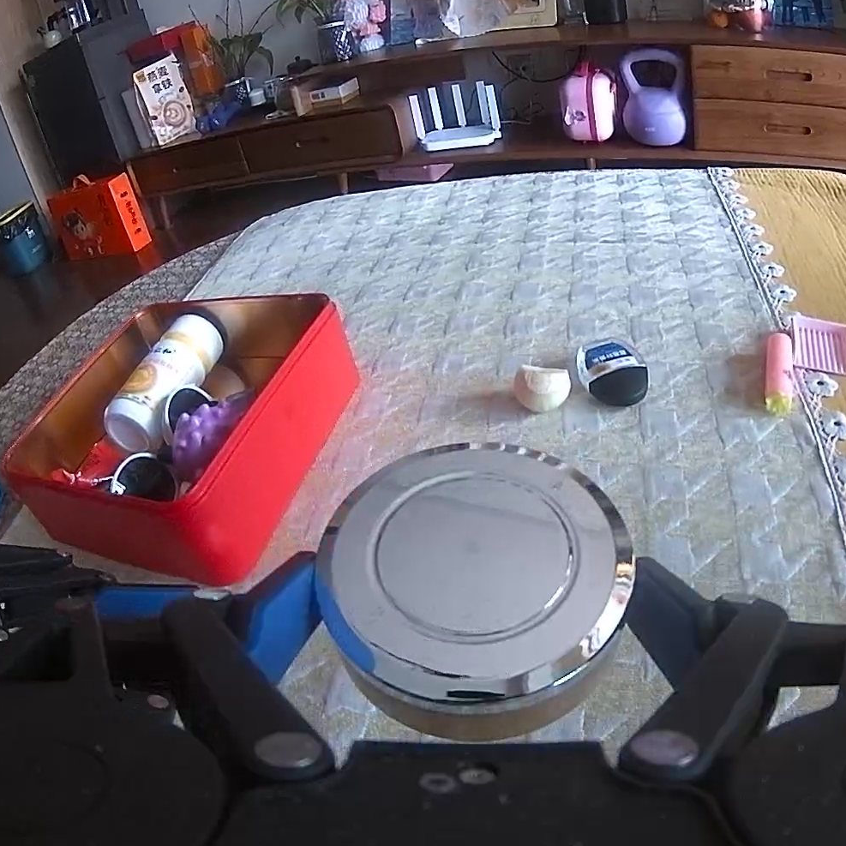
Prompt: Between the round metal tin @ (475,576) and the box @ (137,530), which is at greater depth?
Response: the box

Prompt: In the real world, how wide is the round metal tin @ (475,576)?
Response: 5.7 cm

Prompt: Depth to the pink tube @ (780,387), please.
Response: 32.7 cm

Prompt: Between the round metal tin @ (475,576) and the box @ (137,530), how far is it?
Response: 24.6 cm

